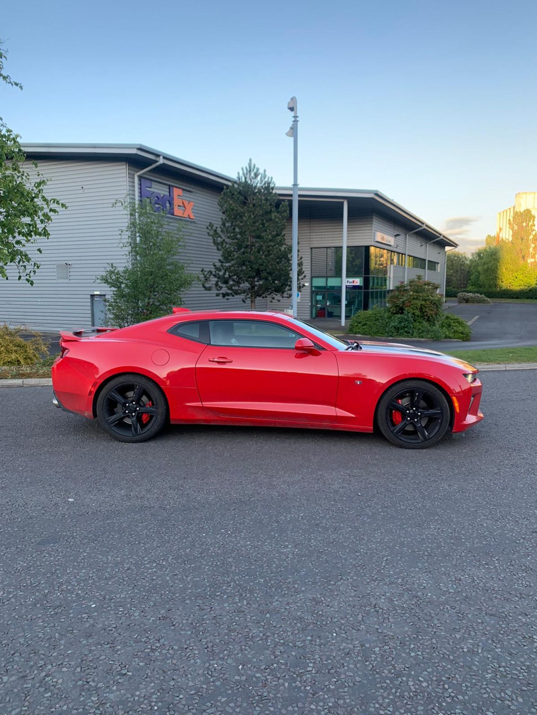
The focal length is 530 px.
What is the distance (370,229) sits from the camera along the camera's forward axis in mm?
29641

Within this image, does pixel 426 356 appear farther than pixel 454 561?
Yes

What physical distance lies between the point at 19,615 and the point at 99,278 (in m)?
15.7

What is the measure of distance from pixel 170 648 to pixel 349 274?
29212 millimetres

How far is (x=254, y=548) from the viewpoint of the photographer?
3.34m

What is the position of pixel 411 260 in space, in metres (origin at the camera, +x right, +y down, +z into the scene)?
(10.80, -7.33, 39.97)

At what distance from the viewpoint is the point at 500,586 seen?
114 inches

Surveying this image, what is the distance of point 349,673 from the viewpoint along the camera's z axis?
7.34 ft

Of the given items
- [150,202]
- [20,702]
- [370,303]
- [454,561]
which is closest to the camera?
[20,702]

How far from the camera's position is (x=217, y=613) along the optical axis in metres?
2.67

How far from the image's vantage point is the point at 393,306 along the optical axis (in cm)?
1997

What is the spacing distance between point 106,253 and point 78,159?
3.80 m

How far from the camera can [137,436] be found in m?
5.72

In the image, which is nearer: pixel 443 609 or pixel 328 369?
pixel 443 609

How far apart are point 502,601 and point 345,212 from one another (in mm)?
24243

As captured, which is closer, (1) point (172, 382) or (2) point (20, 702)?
(2) point (20, 702)

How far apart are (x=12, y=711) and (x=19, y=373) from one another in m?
8.94

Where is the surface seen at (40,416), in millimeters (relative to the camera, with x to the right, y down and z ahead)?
(-3014, 781, 6996)

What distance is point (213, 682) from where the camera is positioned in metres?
2.19

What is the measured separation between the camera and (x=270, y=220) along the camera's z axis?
23.0 m

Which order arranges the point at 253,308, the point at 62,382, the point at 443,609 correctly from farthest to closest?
the point at 253,308, the point at 62,382, the point at 443,609

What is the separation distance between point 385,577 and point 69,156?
841 inches

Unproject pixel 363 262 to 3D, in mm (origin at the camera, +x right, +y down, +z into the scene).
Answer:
(5383, -5425, 30141)
